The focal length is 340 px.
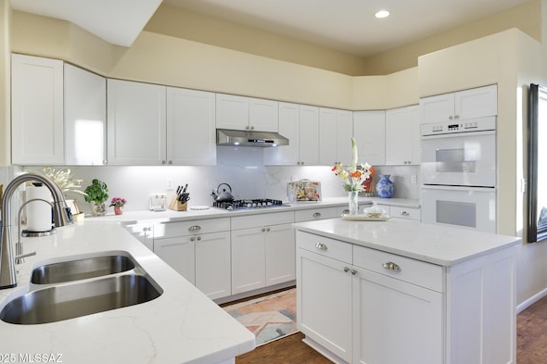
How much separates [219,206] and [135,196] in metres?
0.83

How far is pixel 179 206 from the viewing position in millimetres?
3367

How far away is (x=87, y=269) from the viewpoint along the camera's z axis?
1699 millimetres

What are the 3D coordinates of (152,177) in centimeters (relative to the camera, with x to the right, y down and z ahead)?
(-124, -5, 348)

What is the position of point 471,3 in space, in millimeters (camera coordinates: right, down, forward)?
(2103, -1900, 3536)

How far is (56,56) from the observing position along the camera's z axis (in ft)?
8.23

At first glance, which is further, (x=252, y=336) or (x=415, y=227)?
(x=415, y=227)

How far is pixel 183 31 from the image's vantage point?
366 cm

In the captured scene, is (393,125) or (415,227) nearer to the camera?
(415,227)

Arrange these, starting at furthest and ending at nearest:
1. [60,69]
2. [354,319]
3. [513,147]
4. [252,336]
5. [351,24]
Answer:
[351,24], [513,147], [60,69], [354,319], [252,336]

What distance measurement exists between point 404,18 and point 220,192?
2.94 meters

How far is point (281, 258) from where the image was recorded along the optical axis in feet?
12.1

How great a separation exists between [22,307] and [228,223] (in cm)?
214

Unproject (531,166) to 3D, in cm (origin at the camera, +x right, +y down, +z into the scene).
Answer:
(248, -15, 320)

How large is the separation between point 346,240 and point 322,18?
9.39 feet

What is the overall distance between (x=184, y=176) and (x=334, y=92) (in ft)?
7.32

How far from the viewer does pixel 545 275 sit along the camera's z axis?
3563mm

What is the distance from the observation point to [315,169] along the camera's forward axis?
15.5 ft

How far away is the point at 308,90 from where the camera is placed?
13.8 feet

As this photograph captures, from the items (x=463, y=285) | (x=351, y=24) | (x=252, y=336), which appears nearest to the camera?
(x=252, y=336)

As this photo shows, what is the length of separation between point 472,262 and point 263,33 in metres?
3.57

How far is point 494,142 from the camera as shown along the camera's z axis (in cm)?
320
